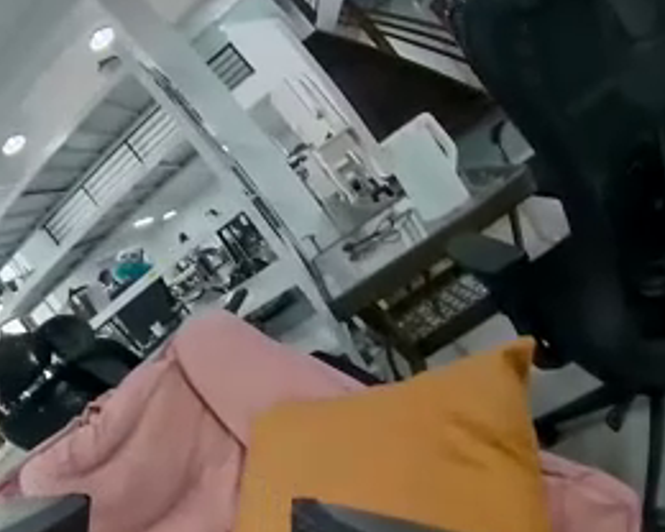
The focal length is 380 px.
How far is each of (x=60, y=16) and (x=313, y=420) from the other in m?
2.671

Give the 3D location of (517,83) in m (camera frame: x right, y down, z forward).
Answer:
(0.224, -0.209, 0.447)

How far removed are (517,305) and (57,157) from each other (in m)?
2.063

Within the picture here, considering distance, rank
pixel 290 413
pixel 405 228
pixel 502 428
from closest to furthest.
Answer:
pixel 502 428 → pixel 290 413 → pixel 405 228

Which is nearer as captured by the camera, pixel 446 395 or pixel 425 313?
pixel 446 395

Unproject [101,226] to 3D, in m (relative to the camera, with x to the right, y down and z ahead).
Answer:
(-1.219, -0.244, 1.821)

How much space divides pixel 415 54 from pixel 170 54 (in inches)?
160.43

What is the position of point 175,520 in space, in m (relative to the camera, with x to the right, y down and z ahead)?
(-0.234, 0.425, 0.520)

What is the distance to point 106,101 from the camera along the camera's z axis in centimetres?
158.6

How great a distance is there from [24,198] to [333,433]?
85.61 inches

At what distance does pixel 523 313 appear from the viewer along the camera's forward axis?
829 mm

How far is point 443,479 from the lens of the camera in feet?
1.052

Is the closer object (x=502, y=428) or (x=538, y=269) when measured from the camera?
(x=502, y=428)

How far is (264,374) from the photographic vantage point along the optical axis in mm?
609

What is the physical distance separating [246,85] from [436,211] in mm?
6935

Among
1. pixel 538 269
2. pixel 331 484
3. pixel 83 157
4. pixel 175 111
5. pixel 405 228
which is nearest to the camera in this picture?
pixel 331 484

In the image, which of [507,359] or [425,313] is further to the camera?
[425,313]

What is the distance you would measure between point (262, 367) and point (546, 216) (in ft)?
5.483

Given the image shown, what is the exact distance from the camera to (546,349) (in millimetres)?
851

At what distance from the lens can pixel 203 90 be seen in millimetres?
1946

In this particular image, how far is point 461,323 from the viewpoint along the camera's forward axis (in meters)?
1.161

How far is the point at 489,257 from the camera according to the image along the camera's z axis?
76.7 centimetres

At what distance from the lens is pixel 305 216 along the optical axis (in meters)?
2.111
